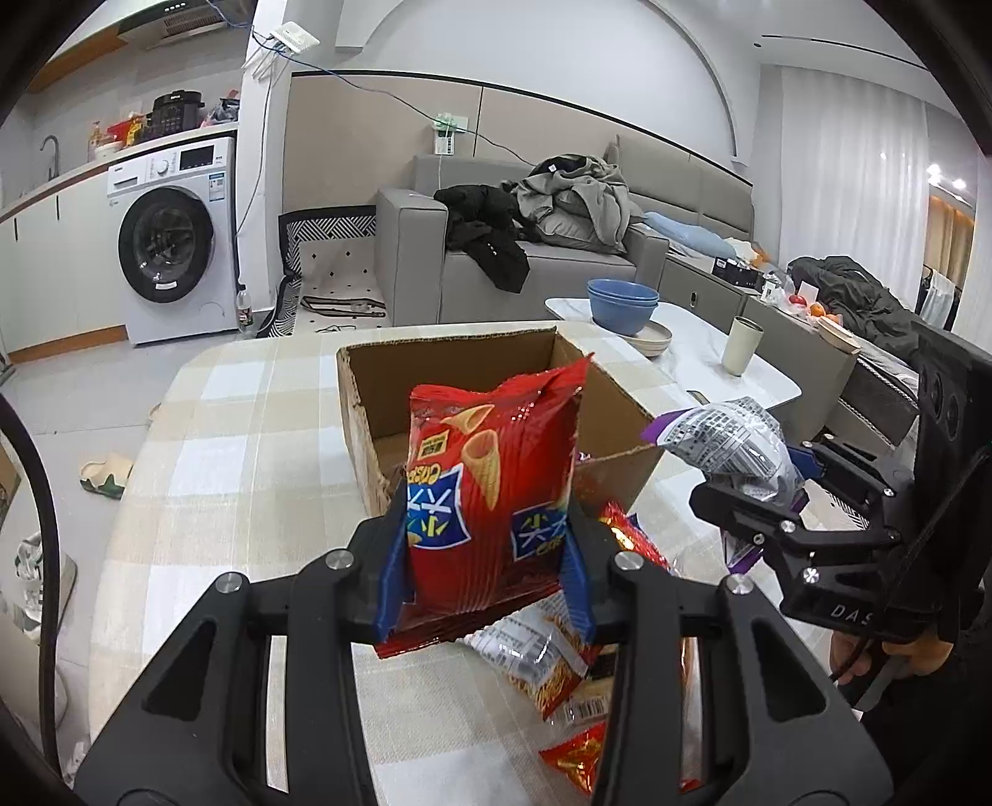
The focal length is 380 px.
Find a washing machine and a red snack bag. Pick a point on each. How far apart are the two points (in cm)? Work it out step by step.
Washing machine: pixel (170, 284), depth ≈ 142.9 cm
Red snack bag: pixel (490, 460), depth ≈ 8.9 cm
Gap across the image ≈ 177.8 cm
Depth gap = 142.9 - 8.9 = 134.0 cm
Total distance = √(gap across the image² + depth gap²) = √(177.8² + 134.0²) = 222.6 cm
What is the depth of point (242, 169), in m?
1.345
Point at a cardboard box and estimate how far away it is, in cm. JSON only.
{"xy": [377, 376], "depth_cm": 38.7}
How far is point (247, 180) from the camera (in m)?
1.388
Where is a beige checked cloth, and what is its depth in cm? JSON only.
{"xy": [242, 477], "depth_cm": 34.8}
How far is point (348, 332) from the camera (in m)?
0.660
